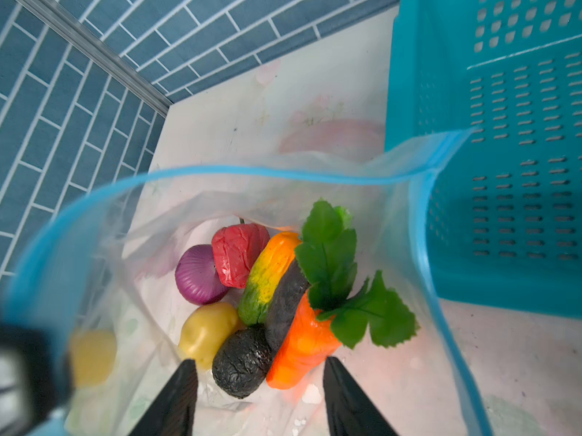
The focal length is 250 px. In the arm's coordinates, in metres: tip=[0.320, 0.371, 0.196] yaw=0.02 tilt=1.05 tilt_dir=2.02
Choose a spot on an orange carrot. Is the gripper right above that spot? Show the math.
Orange carrot: at (301, 341)
Where the gripper would land: (253, 371)
Offset right in the picture ≈ -0.015 m (as if seen from straight overhead; perspective puts the point's pixel right of the landing spot)
Offset up in the picture ≈ 0.012 m
Picture right, in the arm's axes = (cos(yaw), sin(yaw)) = (cos(0.02), sin(0.02)) = (1.000, 0.020)
Picture up, in the arm's axes = (-sin(yaw), cos(yaw)) = (-0.020, 1.000)
Move = offset right * picture right + offset up * picture up = -0.015 * (1.000, 0.020) + 0.012 * (-0.020, 1.000) = (-0.015, 0.012) m
Goal = tip + move = (0.320, 0.371) + (-0.015, 0.012) = (0.305, 0.383) m
Distance to move = sqrt((-0.015)^2 + 0.012^2) = 0.019 m
Lined up (within 0.02 m)? 0.019 < 0.02, so yes
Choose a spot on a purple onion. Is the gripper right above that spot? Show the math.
Purple onion: at (200, 275)
Where the gripper would land: (253, 371)
Offset right in the picture ≈ -0.171 m
Offset up in the picture ≈ 0.088 m
Picture right, in the arm's axes = (cos(yaw), sin(yaw)) = (cos(0.02), sin(0.02)) = (1.000, 0.020)
Picture up, in the arm's axes = (-sin(yaw), cos(yaw)) = (-0.020, 1.000)
Move = offset right * picture right + offset up * picture up = -0.171 * (1.000, 0.020) + 0.088 * (-0.020, 1.000) = (-0.173, 0.085) m
Goal = tip + move = (0.320, 0.371) + (-0.173, 0.085) = (0.147, 0.456) m
Distance to move = sqrt((-0.173)^2 + 0.085^2) = 0.193 m
Lined up (within 0.02 m)? 0.193 >= 0.02, so no
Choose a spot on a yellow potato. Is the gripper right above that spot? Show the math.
Yellow potato: at (206, 330)
Where the gripper would land: (253, 371)
Offset right in the picture ≈ -0.153 m
Offset up in the picture ≈ 0.028 m
Picture right, in the arm's axes = (cos(yaw), sin(yaw)) = (cos(0.02), sin(0.02)) = (1.000, 0.020)
Picture up, in the arm's axes = (-sin(yaw), cos(yaw)) = (-0.020, 1.000)
Move = offset right * picture right + offset up * picture up = -0.153 * (1.000, 0.020) + 0.028 * (-0.020, 1.000) = (-0.154, 0.025) m
Goal = tip + move = (0.320, 0.371) + (-0.154, 0.025) = (0.166, 0.396) m
Distance to move = sqrt((-0.154)^2 + 0.025^2) = 0.156 m
Lined up (within 0.02 m)? 0.156 >= 0.02, so no
